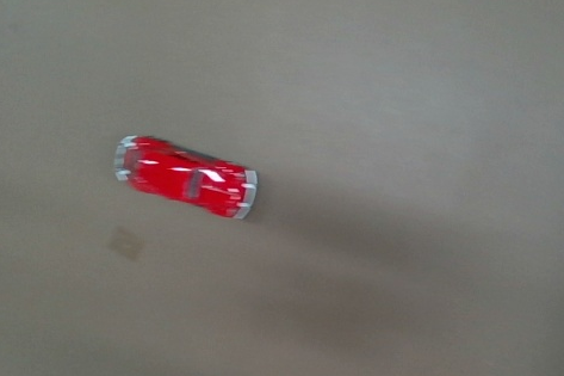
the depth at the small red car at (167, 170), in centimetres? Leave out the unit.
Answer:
37.0
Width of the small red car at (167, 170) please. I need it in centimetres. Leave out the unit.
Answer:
4.4
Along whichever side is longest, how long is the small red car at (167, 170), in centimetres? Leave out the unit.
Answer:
11.9
